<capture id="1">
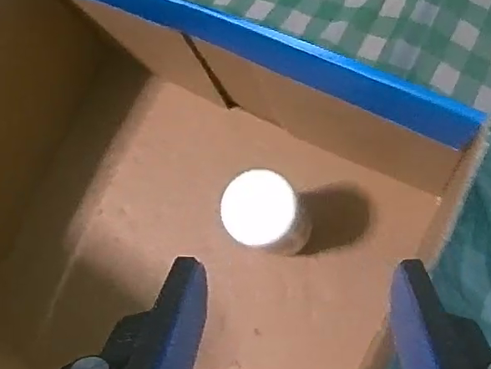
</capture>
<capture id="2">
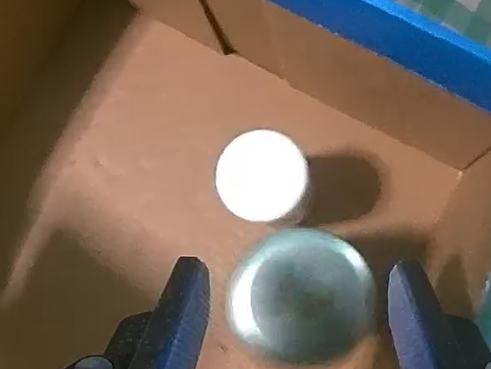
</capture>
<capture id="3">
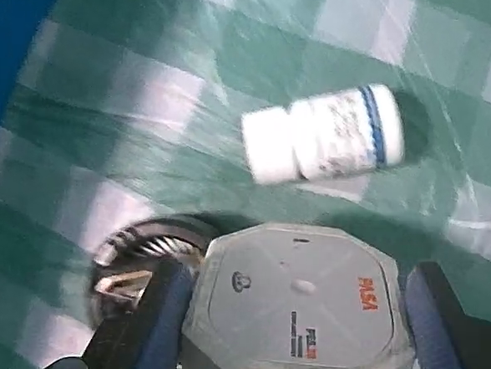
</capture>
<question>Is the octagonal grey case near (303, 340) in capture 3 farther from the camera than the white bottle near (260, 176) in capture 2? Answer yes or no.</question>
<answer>no</answer>
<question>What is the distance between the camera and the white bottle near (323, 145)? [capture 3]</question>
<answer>0.16 meters</answer>
